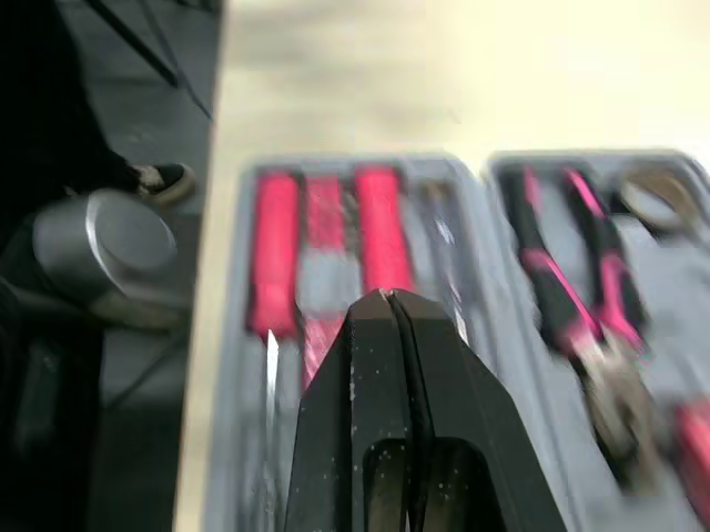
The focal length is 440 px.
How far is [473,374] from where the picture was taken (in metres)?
0.07

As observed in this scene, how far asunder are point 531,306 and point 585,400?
42 mm

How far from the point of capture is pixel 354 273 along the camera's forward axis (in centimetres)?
20.1

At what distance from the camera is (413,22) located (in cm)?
32.6

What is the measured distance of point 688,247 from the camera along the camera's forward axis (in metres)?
0.21

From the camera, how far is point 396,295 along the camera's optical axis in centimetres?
8.5

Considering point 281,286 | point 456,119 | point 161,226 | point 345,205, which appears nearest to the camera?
point 281,286

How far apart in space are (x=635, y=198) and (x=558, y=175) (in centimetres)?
4.0

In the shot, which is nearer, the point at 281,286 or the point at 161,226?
the point at 281,286

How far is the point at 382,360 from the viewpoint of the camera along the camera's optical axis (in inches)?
2.60

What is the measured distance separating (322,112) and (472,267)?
148 mm

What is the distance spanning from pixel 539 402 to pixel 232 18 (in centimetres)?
34.1

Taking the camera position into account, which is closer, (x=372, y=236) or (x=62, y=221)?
(x=372, y=236)

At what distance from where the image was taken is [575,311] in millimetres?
182

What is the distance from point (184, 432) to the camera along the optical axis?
179mm

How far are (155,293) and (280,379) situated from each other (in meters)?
0.17

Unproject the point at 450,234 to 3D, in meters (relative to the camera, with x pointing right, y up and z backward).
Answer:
(0.047, 0.017, -0.214)

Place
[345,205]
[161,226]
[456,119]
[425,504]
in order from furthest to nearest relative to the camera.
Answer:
[161,226]
[456,119]
[345,205]
[425,504]

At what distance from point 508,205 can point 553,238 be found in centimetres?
2.7

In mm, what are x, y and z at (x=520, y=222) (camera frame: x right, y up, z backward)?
(79, 22, -208)

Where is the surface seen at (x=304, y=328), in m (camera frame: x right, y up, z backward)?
(-0.021, -0.025, -0.185)

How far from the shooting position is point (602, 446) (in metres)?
0.16
